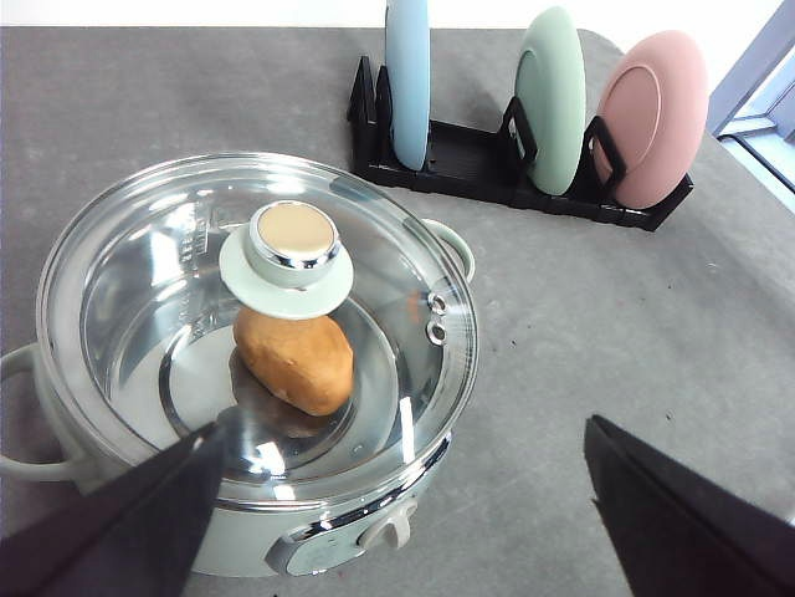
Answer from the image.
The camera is 410 millimetres above the work surface.
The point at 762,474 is 0 millimetres above the work surface.
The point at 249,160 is 145 millimetres above the work surface.
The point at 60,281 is 140 millimetres above the work surface.
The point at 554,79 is 160 millimetres above the work surface.
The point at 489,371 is 0 millimetres above the work surface.
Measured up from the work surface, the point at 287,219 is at 197 millimetres.
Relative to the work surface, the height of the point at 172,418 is 46 millimetres.
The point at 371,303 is 67 millimetres above the work surface.
